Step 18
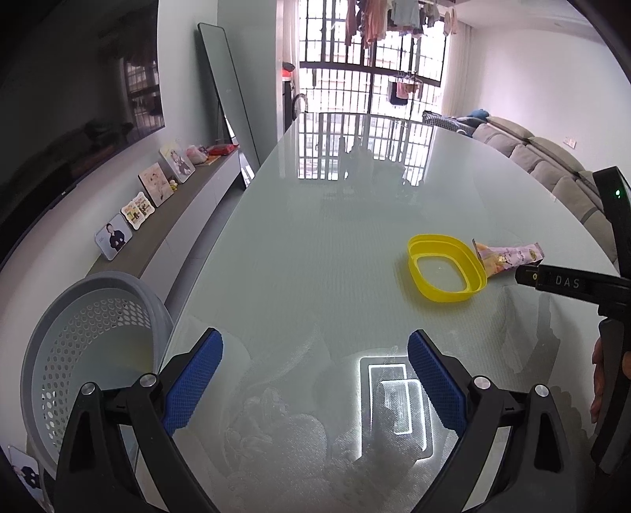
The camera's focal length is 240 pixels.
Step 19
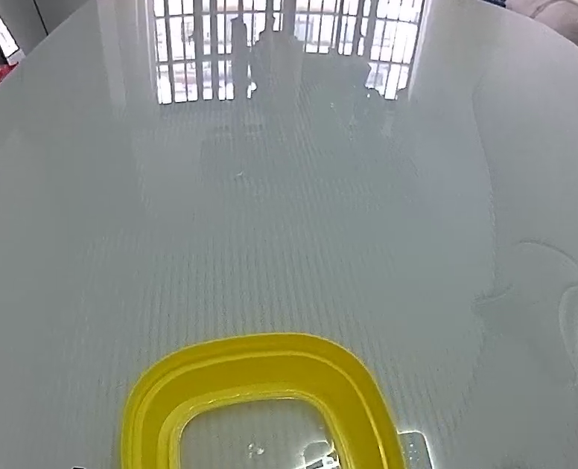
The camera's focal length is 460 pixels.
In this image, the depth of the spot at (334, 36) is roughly 43 centimeters.
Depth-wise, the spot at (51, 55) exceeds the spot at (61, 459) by 28 centimeters.
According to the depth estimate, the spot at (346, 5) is 55 centimeters from the camera.
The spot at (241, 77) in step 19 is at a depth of 33 centimeters.
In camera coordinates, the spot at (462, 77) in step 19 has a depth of 38 centimeters.
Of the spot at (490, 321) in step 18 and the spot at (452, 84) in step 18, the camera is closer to the spot at (490, 321) in step 18.
